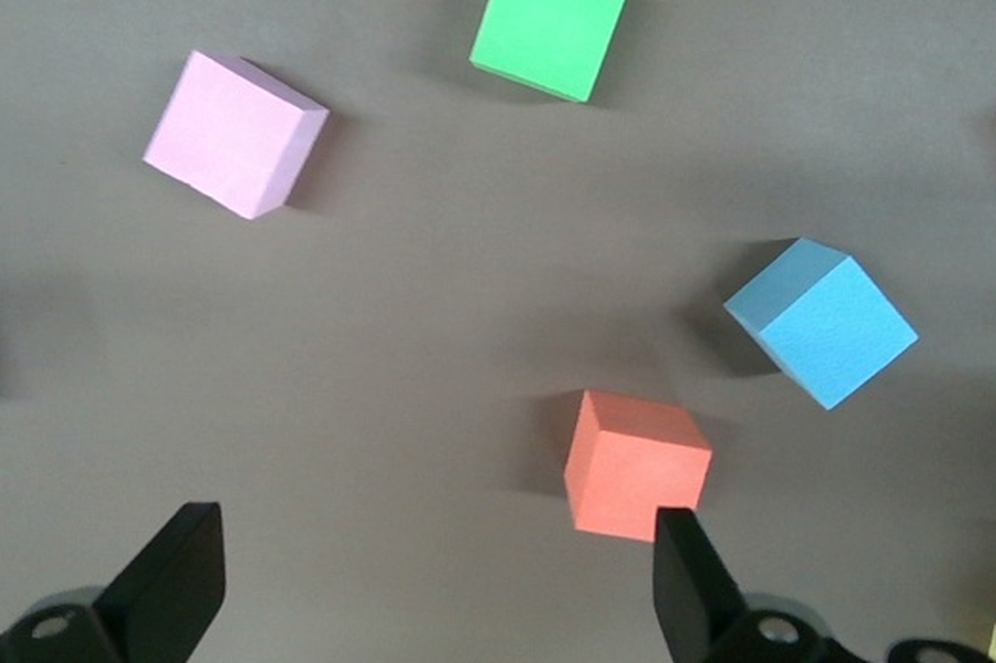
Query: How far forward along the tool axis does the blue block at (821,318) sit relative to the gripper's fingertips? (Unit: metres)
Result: about 0.213 m
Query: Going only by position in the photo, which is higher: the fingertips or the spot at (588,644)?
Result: the fingertips
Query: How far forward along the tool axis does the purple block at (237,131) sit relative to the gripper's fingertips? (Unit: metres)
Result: about 0.208 m
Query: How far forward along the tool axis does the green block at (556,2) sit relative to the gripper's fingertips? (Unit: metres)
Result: about 0.197 m
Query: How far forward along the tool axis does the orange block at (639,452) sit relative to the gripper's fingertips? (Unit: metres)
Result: about 0.225 m
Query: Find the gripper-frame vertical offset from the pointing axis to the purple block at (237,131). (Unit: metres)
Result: up: 0.113 m
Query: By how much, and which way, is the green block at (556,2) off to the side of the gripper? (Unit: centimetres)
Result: right: 4.4 cm
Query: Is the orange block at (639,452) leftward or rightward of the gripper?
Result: right
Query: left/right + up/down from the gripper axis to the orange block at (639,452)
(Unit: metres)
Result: right: 0.093 m, down: 0.055 m
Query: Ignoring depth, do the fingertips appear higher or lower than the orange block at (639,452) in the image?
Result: lower
